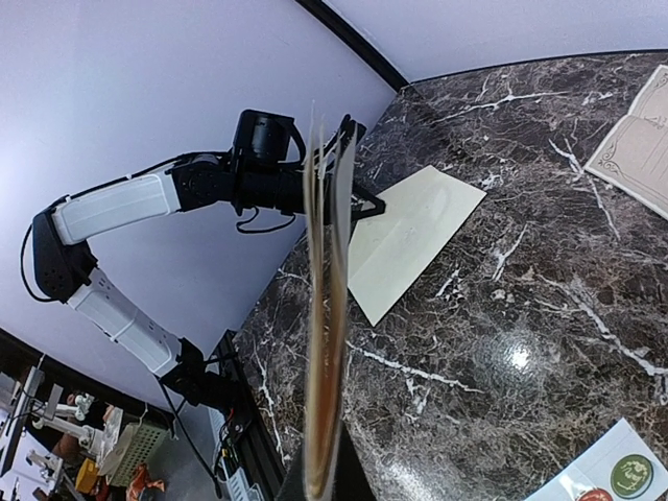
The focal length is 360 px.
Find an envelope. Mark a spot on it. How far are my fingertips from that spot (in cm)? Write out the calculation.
Where the fingertips would meet: pixel (325, 433), depth ≈ 9.4 cm
Envelope: pixel (402, 240), depth ≈ 48.7 cm
Ahead = object depth − fingertip depth = 48.7 − 9.4 = 39.3 cm
Right of the fingertips ≈ 10.8 cm
Down from the fingertips ≈ -6.7 cm
Straight-line distance = √(ahead² + right² + down²) = √(39.3² + 10.8² + (-6.7)²) = 41.3 cm
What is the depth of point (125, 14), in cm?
53.9
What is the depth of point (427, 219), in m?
0.469
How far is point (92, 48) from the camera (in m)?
0.531
